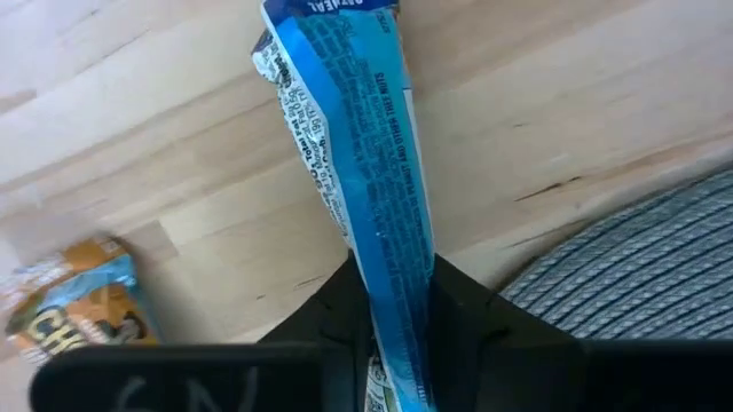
Prompt: Estimate depth: the round grey mat at 653,252. I need it in cm. Roughly is fine. Leave out the unit.
Response: 11

Prompt: Please estimate how far the round grey mat at 653,252 lies from the blue granola bar at 356,136. I need it in cm. Roughly is fine. Leave out the unit.
Response: 10

Prompt: How far away does point 57,262 sit from the point where this was shot? I need it in cm. Roughly is fine. Leave out the unit.
Response: 11

Prompt: Point 68,152 is how far from the camera? I need it in cm. Roughly is fine. Leave out the unit.
Response: 11

Prompt: Is the separation between the blue granola bar at 356,136 and the camera under 6 cm?
Response: no

Prompt: Can you tell how far point 162,29 is from the camera? I need it in cm. Roughly is fine. Leave out the unit.
Response: 10

Prompt: Depth order question: does point 293,86 come after point 276,134 going away from the camera?
Response: no

Prompt: I want to know how far point 257,313 is from the camera. I need it in cm. Roughly is fine. Leave out the unit.
Response: 12

